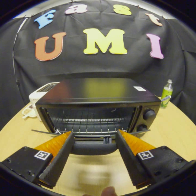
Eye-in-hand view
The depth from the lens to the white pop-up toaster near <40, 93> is 0.287 m.
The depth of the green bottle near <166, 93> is 0.377 m.
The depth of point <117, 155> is 0.200 m.
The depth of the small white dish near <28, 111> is 0.372 m.
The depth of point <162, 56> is 0.560 m.
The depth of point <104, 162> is 0.178 m.
